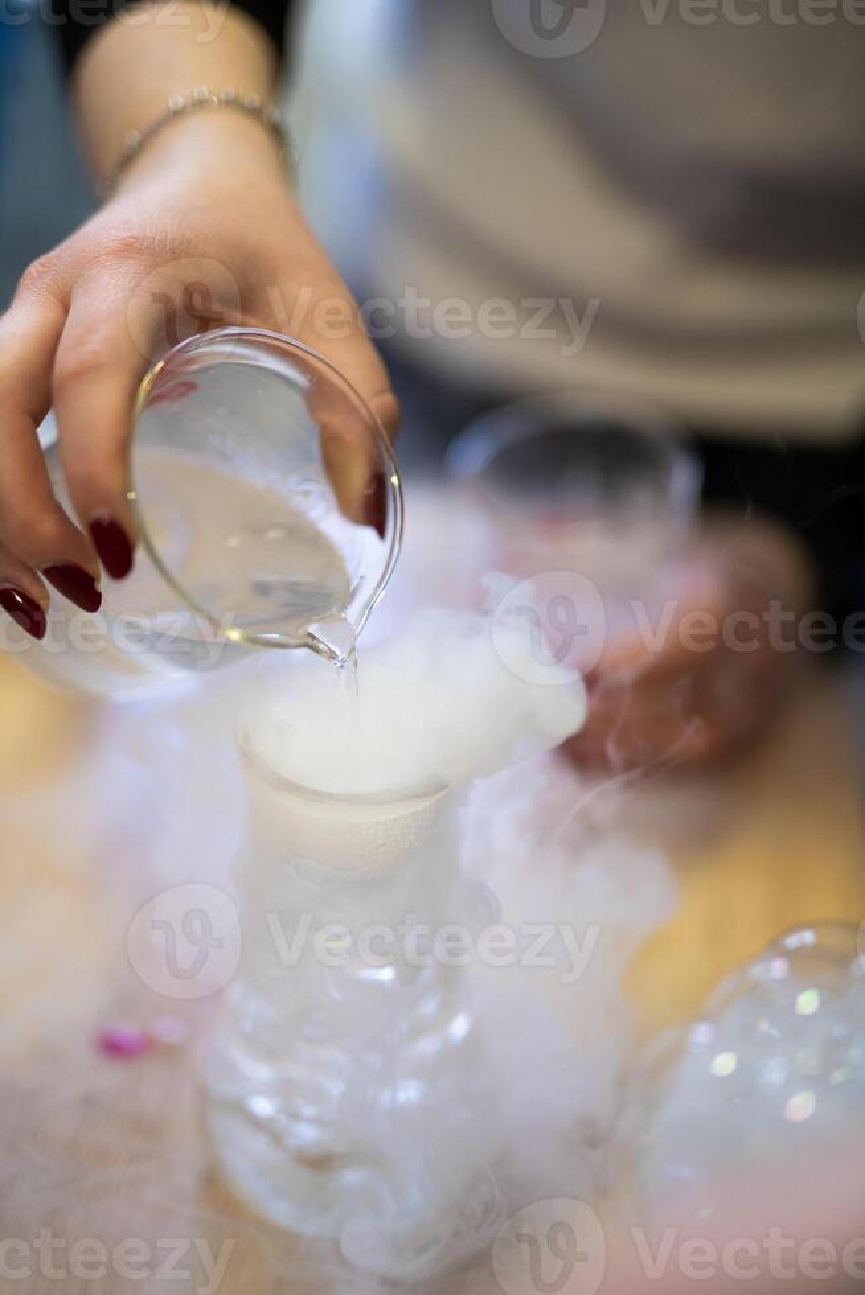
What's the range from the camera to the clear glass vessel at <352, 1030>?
~19.7 inches
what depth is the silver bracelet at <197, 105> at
~21.4 inches
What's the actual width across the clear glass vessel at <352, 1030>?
~2.8 inches
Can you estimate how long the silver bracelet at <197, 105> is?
~2.3 inches
